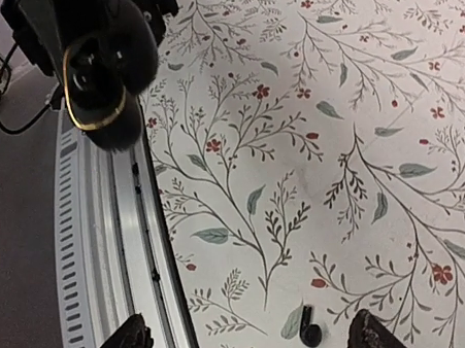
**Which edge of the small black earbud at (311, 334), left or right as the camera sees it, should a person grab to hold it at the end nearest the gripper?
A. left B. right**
A. left

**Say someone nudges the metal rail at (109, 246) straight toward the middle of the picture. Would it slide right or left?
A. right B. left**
A. right

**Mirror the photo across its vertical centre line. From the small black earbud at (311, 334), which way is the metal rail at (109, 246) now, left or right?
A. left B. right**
B. right

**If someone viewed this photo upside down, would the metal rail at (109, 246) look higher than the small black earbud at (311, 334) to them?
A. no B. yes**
A. no

